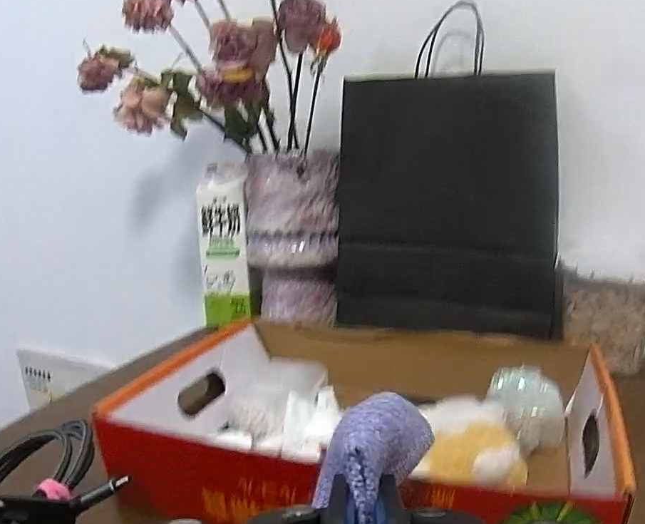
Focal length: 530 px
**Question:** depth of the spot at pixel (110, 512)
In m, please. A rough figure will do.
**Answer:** 0.32 meters

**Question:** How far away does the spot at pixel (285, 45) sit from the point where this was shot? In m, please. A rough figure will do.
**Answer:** 0.57 meters

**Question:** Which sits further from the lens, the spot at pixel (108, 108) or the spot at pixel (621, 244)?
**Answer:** the spot at pixel (108, 108)

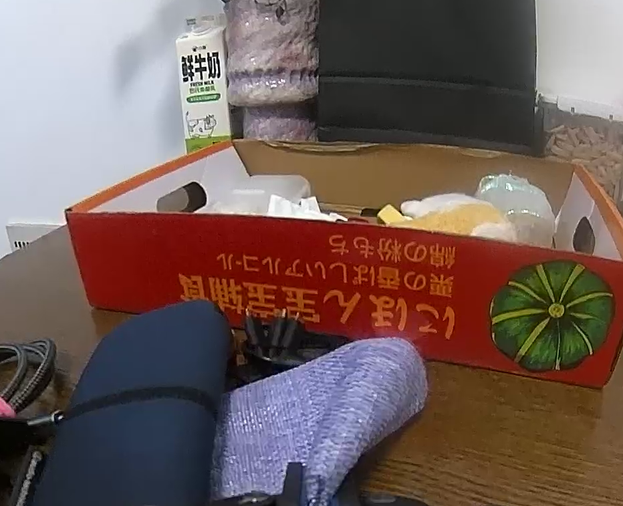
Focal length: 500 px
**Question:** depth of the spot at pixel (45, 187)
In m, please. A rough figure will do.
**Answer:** 1.08 meters

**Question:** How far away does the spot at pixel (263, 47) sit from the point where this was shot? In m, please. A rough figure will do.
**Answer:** 0.59 meters

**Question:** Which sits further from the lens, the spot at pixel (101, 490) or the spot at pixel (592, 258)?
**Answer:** the spot at pixel (592, 258)

